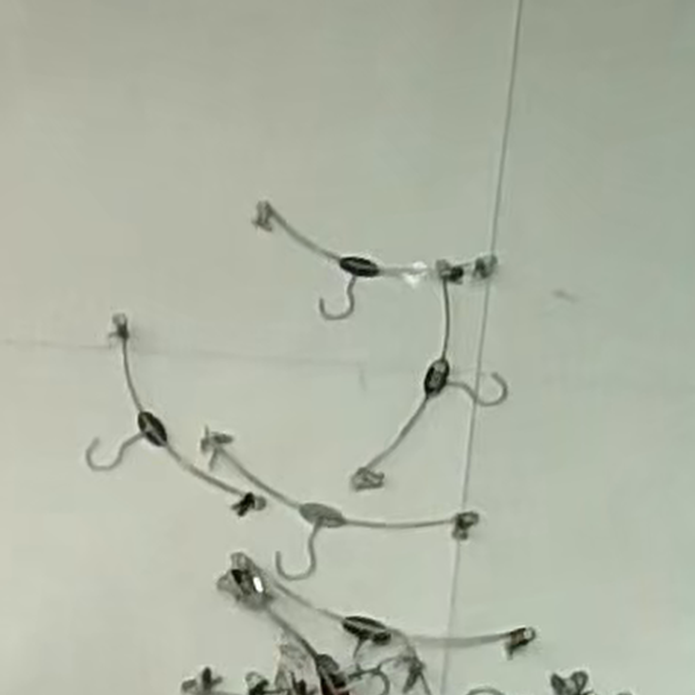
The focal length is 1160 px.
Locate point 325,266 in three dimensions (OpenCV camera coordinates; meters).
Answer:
(-0.023, -0.084, 1.268)

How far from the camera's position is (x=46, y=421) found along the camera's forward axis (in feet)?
3.675

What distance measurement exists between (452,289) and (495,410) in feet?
0.453

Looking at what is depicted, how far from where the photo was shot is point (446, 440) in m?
1.096

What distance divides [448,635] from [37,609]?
0.360 metres

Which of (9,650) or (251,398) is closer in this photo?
(9,650)

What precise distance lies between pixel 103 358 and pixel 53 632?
0.984 feet

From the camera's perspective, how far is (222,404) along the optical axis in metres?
1.130

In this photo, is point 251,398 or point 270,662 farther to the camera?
point 251,398

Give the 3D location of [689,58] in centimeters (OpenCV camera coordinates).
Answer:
(41.9, -34.8, 146.5)

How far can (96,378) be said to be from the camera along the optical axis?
1.161m

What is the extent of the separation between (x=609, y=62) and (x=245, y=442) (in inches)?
27.39

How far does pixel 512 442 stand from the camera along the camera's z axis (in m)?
1.099

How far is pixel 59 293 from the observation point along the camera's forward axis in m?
1.260

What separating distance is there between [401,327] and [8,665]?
19.14 inches

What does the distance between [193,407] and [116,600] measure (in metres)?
0.209

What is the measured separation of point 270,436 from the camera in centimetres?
110.5

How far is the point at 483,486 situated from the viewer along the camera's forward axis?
106.4 centimetres

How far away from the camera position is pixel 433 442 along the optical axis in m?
1.091

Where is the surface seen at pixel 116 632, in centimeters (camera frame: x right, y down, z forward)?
(-20.1, 24.7, 99.1)
